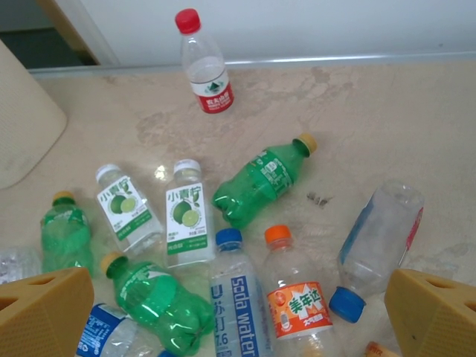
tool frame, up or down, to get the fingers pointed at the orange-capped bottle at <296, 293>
Go down.
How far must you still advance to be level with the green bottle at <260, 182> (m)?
Still 0.253 m.
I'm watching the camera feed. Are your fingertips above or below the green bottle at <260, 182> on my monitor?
The fingertips appear below the green bottle at <260, 182> in the image.
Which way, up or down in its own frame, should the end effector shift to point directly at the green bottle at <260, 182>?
The gripper should go down.
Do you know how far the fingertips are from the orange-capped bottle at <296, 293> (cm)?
It measures 21.4 cm.
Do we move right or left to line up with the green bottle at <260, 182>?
Right, judging by the image.
